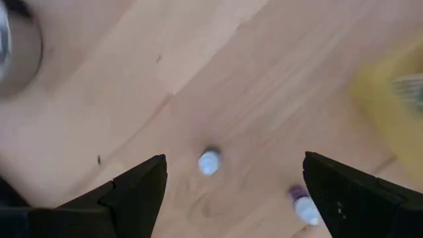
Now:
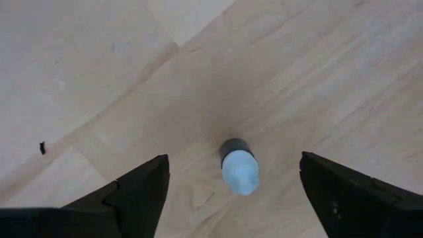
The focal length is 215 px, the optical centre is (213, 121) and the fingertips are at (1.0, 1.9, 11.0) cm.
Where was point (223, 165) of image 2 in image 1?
[202, 160]
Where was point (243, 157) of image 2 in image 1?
[215, 155]
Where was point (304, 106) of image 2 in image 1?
[253, 120]
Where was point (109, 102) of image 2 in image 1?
[136, 130]
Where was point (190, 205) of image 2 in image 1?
[188, 190]
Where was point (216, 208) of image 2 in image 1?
[204, 191]
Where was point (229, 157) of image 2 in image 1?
[206, 155]
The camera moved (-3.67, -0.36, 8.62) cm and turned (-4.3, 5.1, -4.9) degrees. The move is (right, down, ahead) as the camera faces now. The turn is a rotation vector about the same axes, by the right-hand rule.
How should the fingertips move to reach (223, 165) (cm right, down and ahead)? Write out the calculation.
Same point in image 1: (202, 160)
Lens distortion: small
Without the rotation = (202, 160) rotated by (4.3, -5.1, 4.9) degrees = (180, 142)
Shift in x = 180 - 223 = -43 px
Pixels from centre = 180 - 213 = -33 px
Depth = (focal length · move right - pixels from centre · move ahead) / shift = (215 · (-3.67) - (-33) · 8.62) / (-43) = (-789.05 - (-284.46)) / (-43) = -504.59 / (-43) = 11.7 cm
Right of the camera = (x - centre x) · depth / focal length = (223 - 213) · 11.7 / 215 = 0.5 cm
Down from the camera = (y - centre y) · depth / focal length = (165 - 121) · 11.7 / 215 = 2.4 cm
From the fingertips = (right, down, depth) - fingertips = (0.5, 2.4, 11.7) - (1.0, 1.9, 11.0) = (-0.5, 0.5, 0.7) cm
Would the fingertips close on that exact spot? maybe
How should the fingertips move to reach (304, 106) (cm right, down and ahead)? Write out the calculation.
Same point in image 1: (253, 120)
Lens distortion: small
Without the rotation = (253, 120) rotated by (4.3, -5.1, 4.9) degrees = (234, 107)
Shift in x = 234 - 304 = -70 px
Pixels from centre = 234 - 213 = 21 px
Depth = (focal length · move right - pixels from centre · move ahead) / shift = (215 · (-3.67) - 21 · 8.62) / (-70) = (-789.05 - 181.02) / (-70) = -970.07 / (-70) = 13.9 cm
Right of the camera = (x - centre x) · depth / focal length = (304 - 213) · 13.9 / 215 = 5.9 cm
Down from the camera = (y - centre y) · depth / focal length = (106 - 121) · 13.9 / 215 = -1.0 cm
From the fingertips = (right, down, depth) - fingertips = (5.9, -1.0, 13.9) - (1.0, 1.9, 11.0) = (4.9, -2.9, 2.9) cm
Would the fingertips close on that exact spot? no
